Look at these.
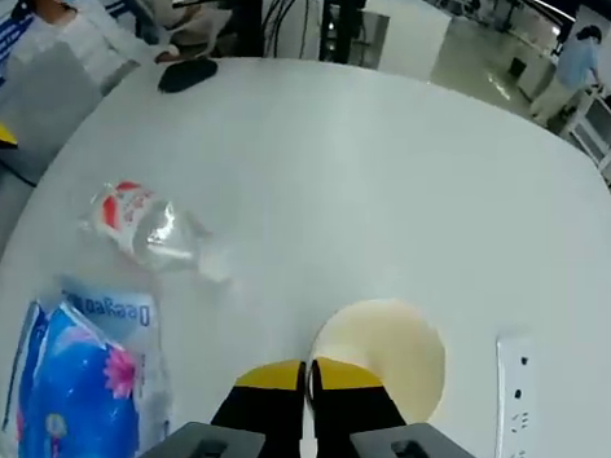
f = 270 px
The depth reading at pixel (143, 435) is 0.117 metres.
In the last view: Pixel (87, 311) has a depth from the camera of 0.152 metres.
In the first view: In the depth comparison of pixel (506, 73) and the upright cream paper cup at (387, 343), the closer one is the upright cream paper cup at (387, 343).
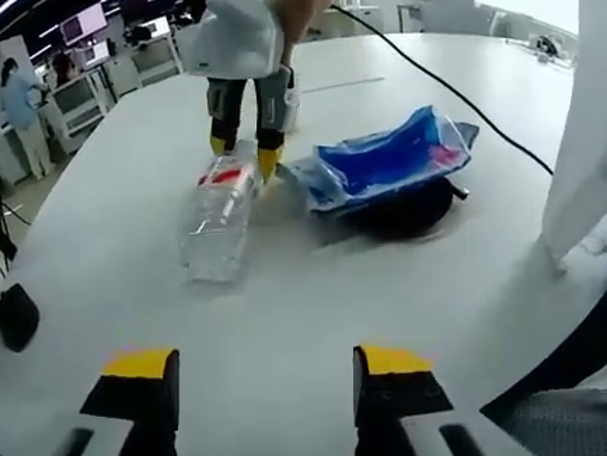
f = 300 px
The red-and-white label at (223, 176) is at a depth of 0.259 metres.
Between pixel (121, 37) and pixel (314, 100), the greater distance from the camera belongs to pixel (121, 37).
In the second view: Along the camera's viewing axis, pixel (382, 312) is 0.204 metres out.
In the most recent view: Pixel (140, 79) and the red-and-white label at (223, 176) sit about 2.773 metres from each other.
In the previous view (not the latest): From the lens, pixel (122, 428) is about 0.113 metres away.
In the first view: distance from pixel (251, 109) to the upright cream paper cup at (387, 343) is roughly 0.317 metres
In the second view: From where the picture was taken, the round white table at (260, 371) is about 0.182 metres away.
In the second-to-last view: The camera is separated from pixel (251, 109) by 0.328 metres.
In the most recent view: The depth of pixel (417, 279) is 0.219 metres.
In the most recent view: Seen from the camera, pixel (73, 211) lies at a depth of 0.362 metres.
